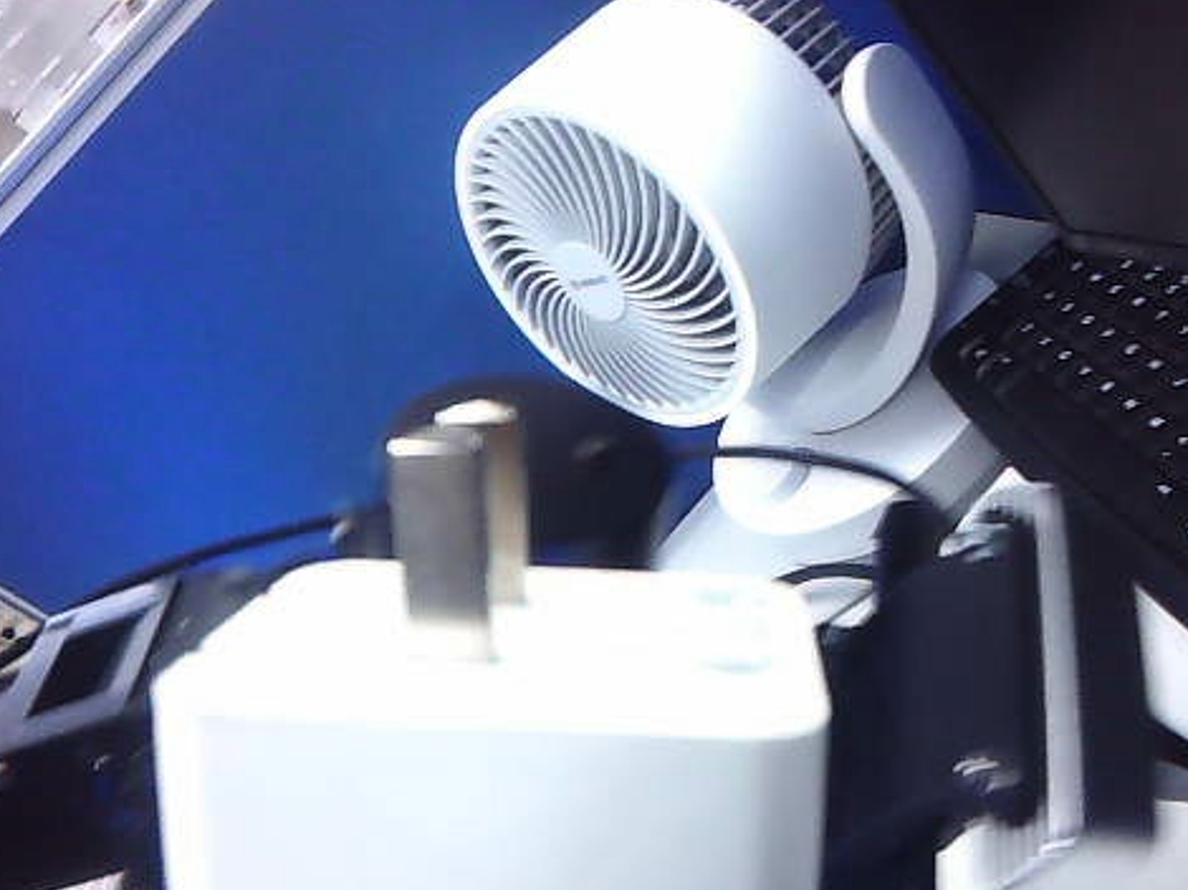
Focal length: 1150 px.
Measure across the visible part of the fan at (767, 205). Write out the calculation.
True size ≈ 24.8 cm
Edge pixels: (459, 155), (968, 239)
Apparent size = √((968 - 459)² + (239 - 155)²) = 516 px
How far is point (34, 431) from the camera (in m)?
0.61
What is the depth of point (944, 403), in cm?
58.8
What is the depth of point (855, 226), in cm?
53.5
